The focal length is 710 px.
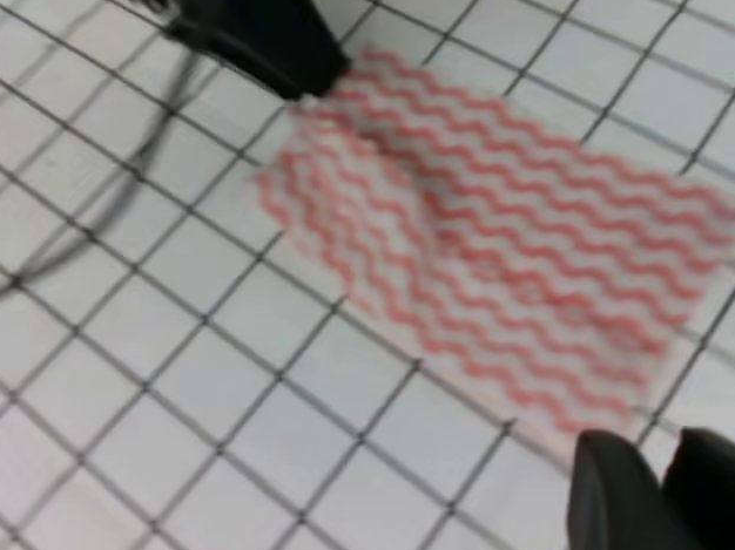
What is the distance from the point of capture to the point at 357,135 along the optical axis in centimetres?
37.0

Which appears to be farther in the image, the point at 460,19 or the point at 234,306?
the point at 460,19

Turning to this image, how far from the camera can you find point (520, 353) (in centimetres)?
32.2

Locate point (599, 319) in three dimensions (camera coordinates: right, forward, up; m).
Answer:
(0.105, 0.326, -0.020)

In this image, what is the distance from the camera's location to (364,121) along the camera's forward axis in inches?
14.78

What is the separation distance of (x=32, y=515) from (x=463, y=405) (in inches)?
7.69

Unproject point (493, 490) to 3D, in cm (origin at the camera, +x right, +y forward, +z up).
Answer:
(5.3, 30.0, -9.1)

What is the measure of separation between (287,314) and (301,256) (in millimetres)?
32

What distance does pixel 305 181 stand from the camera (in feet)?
1.20

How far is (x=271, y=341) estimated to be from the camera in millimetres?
335

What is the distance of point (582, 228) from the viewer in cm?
34.5

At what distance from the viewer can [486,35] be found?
15.69 inches

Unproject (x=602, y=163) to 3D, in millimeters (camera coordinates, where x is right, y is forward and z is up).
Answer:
(116, 358, 55)

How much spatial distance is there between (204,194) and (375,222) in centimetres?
9.5

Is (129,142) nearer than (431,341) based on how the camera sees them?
No

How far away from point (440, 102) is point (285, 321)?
0.462 ft

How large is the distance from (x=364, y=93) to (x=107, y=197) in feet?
0.48

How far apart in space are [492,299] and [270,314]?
0.10m

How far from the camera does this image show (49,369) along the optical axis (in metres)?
0.34

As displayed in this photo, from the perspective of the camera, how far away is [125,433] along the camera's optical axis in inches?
12.68
